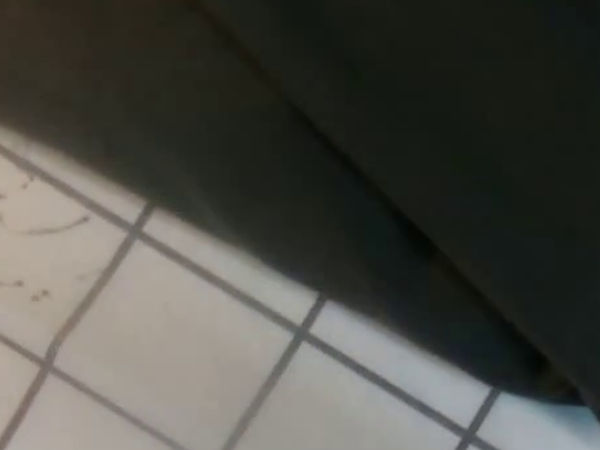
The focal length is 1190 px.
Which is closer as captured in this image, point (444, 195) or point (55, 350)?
point (444, 195)

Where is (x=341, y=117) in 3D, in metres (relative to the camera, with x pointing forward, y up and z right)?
(0.260, 0.023, 0.009)

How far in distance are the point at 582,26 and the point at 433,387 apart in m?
0.098

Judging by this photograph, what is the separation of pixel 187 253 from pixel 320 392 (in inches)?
1.87

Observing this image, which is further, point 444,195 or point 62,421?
point 62,421

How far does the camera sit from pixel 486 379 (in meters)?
0.280

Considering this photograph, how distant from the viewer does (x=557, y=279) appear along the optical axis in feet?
0.815

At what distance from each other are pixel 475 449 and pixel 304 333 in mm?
51

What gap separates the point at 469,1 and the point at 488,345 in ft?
0.255

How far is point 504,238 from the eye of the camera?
251 mm

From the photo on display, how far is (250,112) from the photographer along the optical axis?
27.1 cm

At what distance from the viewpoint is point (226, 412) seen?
300mm

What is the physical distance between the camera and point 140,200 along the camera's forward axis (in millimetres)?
304

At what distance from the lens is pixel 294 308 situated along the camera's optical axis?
11.72 inches

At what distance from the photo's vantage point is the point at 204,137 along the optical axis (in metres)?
0.276

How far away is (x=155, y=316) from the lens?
30.3 centimetres

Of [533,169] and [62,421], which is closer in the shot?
[533,169]

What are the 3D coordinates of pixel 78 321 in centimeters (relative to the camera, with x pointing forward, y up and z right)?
(30.6, -2.4, -5.4)

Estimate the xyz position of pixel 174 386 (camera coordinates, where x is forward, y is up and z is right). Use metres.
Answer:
(0.302, -0.039, -0.030)

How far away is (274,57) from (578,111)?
6.8 cm

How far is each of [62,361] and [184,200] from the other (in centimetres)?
5.4
